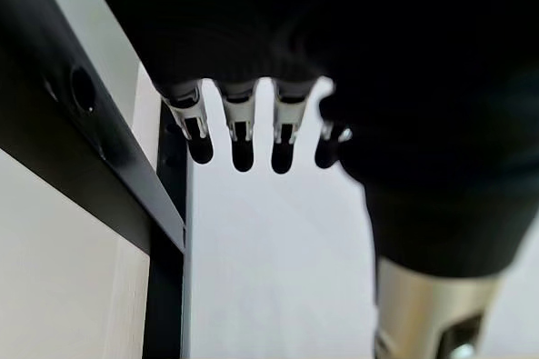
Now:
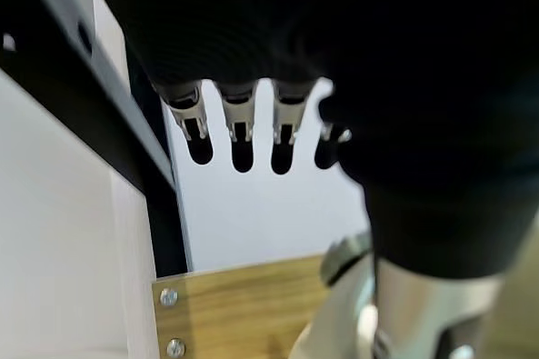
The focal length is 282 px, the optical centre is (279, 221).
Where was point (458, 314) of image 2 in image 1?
on the gripper
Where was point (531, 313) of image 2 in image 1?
out of view
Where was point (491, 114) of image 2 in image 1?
on the gripper
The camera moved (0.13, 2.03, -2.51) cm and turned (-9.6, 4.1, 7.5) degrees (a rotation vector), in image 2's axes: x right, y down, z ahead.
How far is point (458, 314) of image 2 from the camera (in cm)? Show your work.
Match in image 1: it moves with the camera, so can't triangulate
Depth: about 5.6 cm
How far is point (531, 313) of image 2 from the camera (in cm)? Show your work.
Match in image 1: out of view, so can't triangulate
Depth: about 10.6 cm
